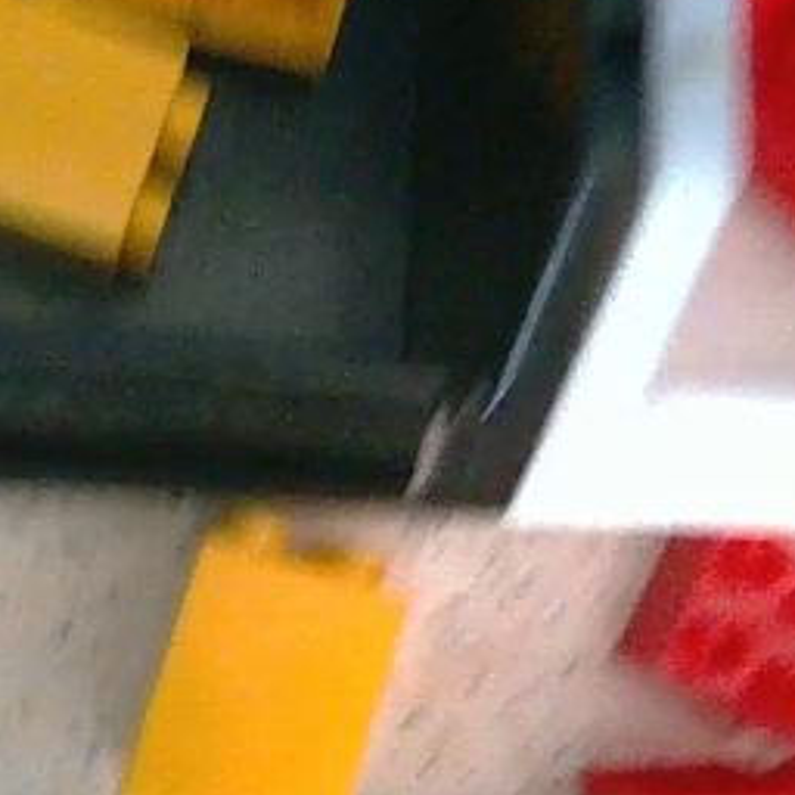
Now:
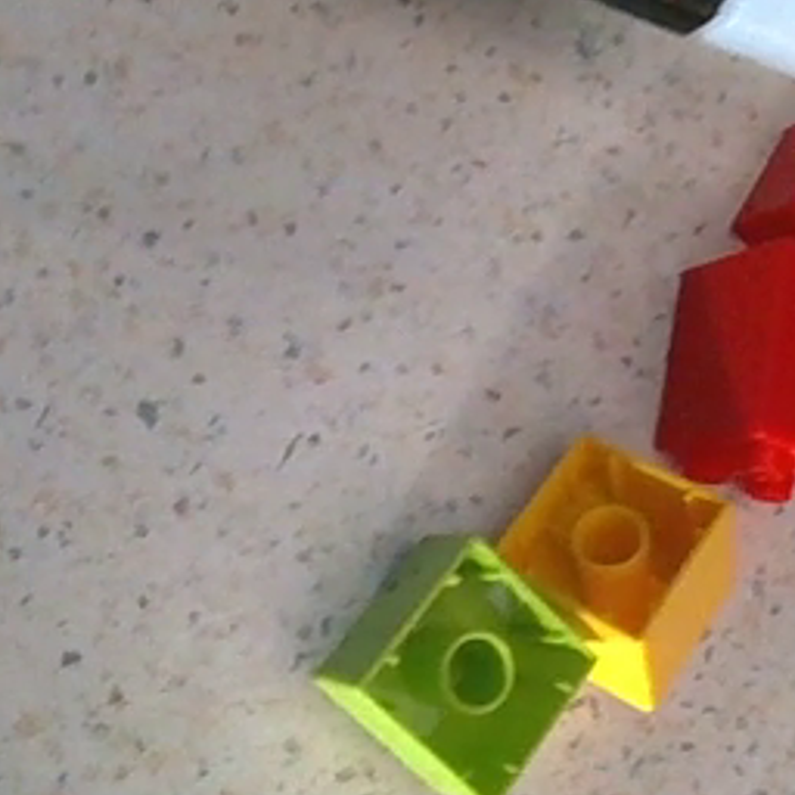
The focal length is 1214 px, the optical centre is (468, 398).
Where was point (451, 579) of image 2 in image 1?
out of view
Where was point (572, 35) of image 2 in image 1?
hidden
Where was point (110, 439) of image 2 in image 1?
out of view
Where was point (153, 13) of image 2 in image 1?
out of view
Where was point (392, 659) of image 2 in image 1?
out of view
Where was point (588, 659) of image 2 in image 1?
out of view
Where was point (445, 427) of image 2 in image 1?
out of view
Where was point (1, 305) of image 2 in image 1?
out of view
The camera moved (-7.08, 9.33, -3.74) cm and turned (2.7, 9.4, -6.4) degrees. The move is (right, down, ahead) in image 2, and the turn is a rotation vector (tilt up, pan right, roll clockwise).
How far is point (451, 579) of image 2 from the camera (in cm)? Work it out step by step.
Match in image 1: out of view, so can't triangulate
Depth by eye ≈ 19.2 cm
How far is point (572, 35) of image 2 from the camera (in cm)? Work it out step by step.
Match in image 1: hidden, so can't triangulate
Depth by eye ≈ 24.3 cm
